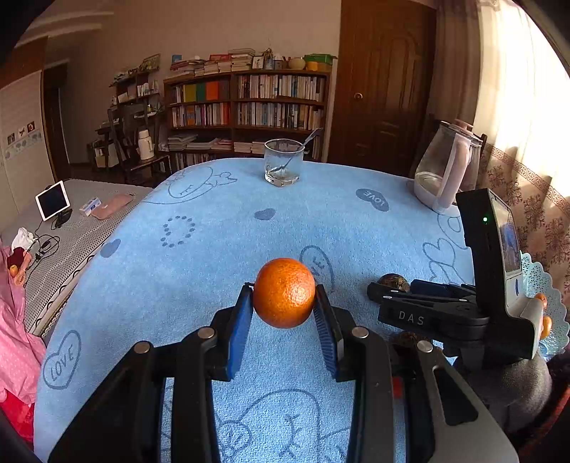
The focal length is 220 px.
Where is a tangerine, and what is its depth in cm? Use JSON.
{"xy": [284, 290], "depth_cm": 10.3}
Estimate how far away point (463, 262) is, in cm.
26.4
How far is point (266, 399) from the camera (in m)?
0.139
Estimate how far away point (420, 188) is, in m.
0.407
